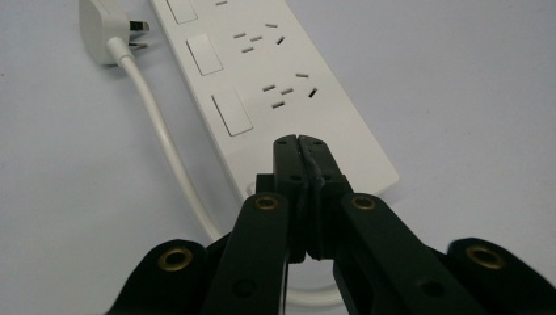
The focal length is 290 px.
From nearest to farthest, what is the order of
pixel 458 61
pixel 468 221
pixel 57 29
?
pixel 468 221 → pixel 57 29 → pixel 458 61

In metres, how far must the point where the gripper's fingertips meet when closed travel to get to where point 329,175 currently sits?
0.030

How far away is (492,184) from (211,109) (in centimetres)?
19.1

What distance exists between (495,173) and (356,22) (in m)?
0.156

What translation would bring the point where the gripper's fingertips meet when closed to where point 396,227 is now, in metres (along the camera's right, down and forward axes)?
(0.018, 0.009, -0.047)

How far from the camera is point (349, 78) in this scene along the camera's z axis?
0.700 feet

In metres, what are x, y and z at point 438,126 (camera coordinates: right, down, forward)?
(0.116, -0.023, 0.205)

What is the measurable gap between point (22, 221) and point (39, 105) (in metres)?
0.073

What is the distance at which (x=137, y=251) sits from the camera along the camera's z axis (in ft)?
0.502

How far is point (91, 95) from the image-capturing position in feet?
0.609

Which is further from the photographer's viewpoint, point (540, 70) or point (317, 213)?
point (540, 70)

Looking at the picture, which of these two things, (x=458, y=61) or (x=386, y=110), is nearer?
(x=386, y=110)

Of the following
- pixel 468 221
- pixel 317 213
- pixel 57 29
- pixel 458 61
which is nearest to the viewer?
pixel 317 213

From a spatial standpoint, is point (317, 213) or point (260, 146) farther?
point (260, 146)

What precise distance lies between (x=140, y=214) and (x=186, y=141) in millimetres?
51

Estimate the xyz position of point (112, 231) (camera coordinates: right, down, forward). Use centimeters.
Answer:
(-9.1, 4.1, 15.6)

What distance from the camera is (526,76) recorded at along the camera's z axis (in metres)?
0.233

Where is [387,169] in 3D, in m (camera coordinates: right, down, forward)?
(0.061, 0.007, 0.160)

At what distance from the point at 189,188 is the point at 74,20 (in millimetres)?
168

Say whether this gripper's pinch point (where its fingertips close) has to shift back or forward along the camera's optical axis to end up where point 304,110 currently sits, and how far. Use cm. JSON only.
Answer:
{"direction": "forward", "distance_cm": 5.5}

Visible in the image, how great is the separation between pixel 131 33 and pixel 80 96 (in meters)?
0.055

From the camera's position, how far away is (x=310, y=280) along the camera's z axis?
0.157 meters

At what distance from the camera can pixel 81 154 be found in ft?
0.558

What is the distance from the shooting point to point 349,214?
0.235 ft

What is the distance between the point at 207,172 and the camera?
17.4 cm

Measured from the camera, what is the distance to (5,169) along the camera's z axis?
0.531 feet

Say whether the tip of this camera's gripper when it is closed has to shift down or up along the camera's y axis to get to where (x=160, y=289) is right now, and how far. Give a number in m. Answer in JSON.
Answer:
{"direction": "down", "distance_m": 0.017}
